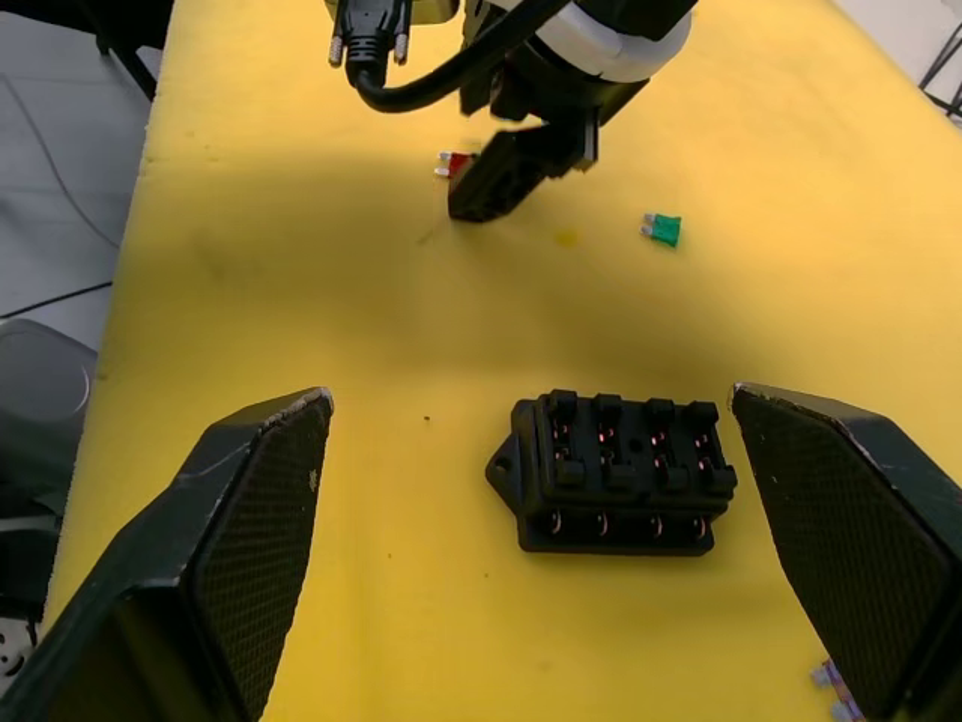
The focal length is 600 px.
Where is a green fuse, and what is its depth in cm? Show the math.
Pixel: (660, 229)
Edge pixels: (642, 222), (679, 233)
Span in pixels = √((679 - 642)² + (233 - 222)²) = 39 px
Actual span ≈ 1.9 cm
Depth = focal length · actual span / span in pixels = 600 · 1.9 / 39 = 29.2 cm
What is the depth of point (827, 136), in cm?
40.0
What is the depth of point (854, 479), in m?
0.07
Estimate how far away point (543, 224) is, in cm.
27.4
